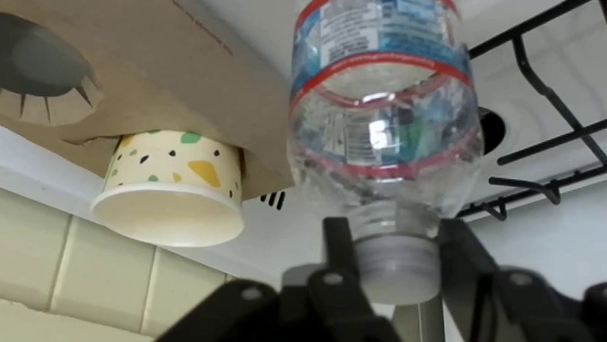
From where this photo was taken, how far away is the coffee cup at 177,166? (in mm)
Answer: approx. 302 millimeters
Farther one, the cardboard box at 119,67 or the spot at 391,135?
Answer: the cardboard box at 119,67
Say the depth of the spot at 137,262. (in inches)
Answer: approx. 19 inches
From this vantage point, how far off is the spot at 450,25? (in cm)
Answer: approx. 20 centimeters
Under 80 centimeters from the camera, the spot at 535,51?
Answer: yep
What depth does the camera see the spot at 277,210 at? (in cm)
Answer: approx. 55 centimeters
